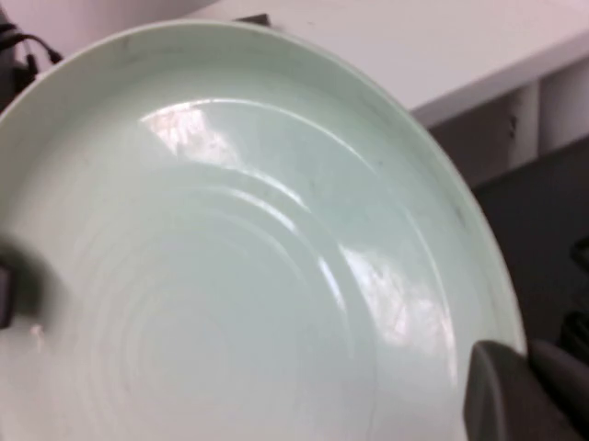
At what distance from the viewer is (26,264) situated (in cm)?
21.7

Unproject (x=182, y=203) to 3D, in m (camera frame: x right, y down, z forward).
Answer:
(-0.038, -0.010, 0.195)

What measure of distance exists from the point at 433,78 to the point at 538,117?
234mm

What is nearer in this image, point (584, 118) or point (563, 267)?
point (563, 267)

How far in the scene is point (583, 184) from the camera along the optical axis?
2.028 feet

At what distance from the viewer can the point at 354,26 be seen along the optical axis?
2.842 ft

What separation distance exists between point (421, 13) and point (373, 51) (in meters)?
0.108

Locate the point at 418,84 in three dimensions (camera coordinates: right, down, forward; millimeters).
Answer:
(158, -186, 704)

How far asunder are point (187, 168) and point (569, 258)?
0.472m

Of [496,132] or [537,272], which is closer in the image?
[537,272]

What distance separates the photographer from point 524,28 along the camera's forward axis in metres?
0.743

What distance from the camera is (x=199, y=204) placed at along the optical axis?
0.634ft

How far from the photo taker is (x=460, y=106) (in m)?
0.707

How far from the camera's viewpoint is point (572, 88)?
0.804 meters

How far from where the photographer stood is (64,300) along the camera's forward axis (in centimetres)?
21.0

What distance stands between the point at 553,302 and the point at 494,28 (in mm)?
417

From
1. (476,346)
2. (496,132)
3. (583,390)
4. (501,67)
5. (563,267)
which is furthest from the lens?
(496,132)
